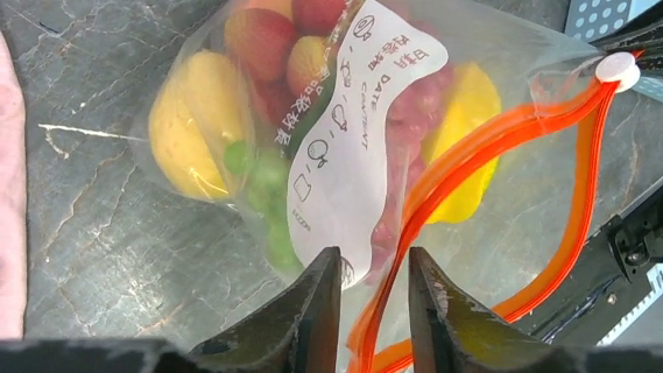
<question>what's the forward distance to the soft pink cloth seen at (12, 99) from the fingertips along the approach axis</question>
<answer>13.7 centimeters</answer>
